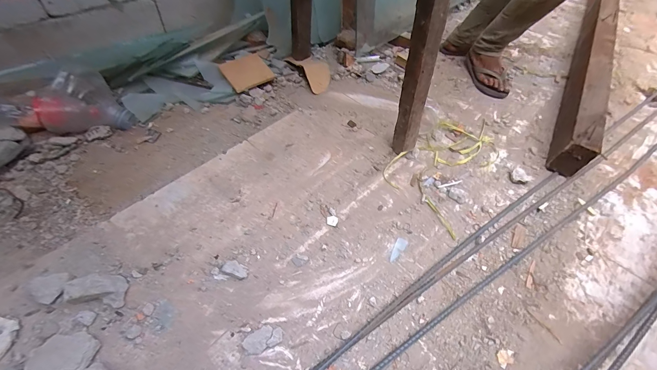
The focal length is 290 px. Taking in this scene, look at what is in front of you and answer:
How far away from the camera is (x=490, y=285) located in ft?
2.214

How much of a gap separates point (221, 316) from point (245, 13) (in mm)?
1085

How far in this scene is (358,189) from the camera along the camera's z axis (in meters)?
0.809

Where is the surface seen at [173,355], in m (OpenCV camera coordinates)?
(-0.285, 0.313, 0.542)

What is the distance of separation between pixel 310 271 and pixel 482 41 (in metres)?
1.098

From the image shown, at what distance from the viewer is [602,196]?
0.873 m

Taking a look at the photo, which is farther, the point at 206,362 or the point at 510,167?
the point at 510,167

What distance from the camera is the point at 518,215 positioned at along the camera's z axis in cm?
79.9

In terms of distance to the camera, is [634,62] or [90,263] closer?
[90,263]

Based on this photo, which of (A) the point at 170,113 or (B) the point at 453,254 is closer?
(B) the point at 453,254

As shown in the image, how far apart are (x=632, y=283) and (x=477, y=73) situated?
2.698ft

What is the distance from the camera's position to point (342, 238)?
2.348ft

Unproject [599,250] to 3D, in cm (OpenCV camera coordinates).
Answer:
(70.2, 16.8, 76.4)

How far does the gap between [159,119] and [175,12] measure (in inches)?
17.14

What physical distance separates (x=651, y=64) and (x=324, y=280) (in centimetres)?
194.8

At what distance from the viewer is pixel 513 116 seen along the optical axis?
1.078m

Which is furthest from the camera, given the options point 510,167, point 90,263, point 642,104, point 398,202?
point 642,104

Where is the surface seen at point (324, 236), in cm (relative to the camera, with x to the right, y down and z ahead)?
(-0.9, 12.4, 71.5)

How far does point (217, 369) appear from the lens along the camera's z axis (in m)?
0.535

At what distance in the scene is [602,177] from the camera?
93.0 centimetres

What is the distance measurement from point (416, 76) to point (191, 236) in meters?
0.650

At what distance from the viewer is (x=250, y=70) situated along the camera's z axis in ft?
3.288

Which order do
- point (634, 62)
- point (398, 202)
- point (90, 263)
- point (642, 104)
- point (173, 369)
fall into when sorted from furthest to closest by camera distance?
1. point (634, 62)
2. point (642, 104)
3. point (398, 202)
4. point (90, 263)
5. point (173, 369)
